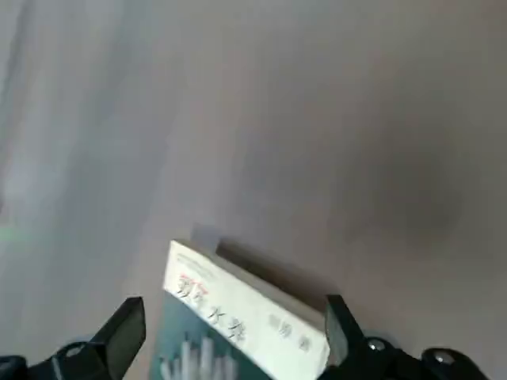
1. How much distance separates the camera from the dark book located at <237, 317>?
23.0 cm.
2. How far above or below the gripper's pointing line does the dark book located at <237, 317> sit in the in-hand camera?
Down: 4.8 cm.
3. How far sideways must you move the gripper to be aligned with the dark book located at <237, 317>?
Left: 0.5 cm.
